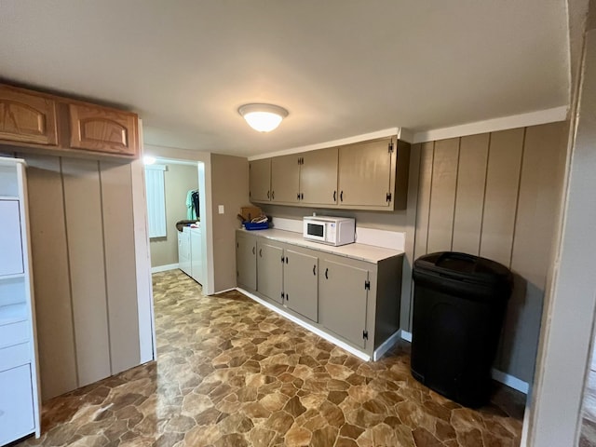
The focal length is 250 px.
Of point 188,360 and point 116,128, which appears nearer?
point 116,128

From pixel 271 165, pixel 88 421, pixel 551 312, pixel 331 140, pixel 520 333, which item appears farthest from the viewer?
pixel 271 165

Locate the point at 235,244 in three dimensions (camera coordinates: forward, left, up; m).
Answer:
(4.14, 1.02, -0.34)

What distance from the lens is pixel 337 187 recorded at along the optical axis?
292 cm

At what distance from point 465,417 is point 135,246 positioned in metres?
2.93

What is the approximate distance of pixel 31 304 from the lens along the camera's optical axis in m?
1.59

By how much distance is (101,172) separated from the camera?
205 cm

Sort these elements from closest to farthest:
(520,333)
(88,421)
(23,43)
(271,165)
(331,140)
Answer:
(23,43) → (88,421) → (520,333) → (331,140) → (271,165)

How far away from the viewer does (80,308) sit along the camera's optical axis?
6.68ft

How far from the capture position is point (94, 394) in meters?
2.01

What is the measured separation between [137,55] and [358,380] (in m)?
2.69

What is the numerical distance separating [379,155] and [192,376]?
2.67 m

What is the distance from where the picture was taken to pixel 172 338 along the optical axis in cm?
280

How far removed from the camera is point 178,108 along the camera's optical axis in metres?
1.94

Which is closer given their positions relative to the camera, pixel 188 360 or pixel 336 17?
pixel 336 17

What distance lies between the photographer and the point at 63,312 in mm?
1963

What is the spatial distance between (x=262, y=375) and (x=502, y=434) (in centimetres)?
176

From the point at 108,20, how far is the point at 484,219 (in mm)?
2768

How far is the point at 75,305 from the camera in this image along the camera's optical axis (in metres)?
2.01

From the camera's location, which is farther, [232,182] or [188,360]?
[232,182]

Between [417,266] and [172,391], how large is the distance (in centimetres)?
224

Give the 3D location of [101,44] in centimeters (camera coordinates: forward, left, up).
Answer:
(112, 86, 79)

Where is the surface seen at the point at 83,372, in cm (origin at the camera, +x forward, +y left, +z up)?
(208, 175, -122)
